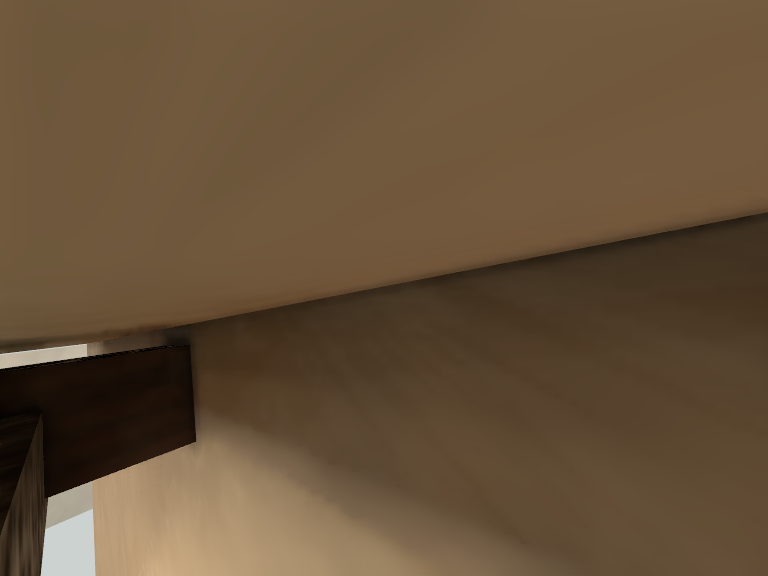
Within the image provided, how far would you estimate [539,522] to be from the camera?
0.14m

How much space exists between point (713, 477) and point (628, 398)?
34 millimetres

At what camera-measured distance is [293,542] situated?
11.89 inches

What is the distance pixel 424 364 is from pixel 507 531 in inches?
3.91

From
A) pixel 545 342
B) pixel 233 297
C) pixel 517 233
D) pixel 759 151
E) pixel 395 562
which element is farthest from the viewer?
pixel 395 562

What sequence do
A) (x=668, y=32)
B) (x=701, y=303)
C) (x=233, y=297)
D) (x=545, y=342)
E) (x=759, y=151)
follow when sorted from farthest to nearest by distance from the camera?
(x=233, y=297), (x=545, y=342), (x=701, y=303), (x=759, y=151), (x=668, y=32)

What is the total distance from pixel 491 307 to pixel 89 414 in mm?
605

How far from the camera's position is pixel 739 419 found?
0.10 m

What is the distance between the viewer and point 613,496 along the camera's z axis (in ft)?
0.41

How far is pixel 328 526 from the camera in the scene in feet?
0.86

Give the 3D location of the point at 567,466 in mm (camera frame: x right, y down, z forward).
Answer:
(90, 87, 135)

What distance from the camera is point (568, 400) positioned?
0.14m

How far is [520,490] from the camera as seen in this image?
15.0cm

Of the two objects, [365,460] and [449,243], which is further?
[365,460]

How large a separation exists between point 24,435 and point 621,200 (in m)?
0.50

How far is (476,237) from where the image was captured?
0.08 meters

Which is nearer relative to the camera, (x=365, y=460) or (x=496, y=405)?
(x=496, y=405)

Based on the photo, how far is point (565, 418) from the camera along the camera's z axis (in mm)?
136

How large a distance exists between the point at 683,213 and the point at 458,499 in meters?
0.18

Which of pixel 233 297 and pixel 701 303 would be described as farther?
pixel 233 297

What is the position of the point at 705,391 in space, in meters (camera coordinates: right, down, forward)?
(0.123, 0.039, 0.106)

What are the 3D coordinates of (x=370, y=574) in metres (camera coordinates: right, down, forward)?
(-0.011, 0.233, 0.226)

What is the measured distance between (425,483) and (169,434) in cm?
52.4
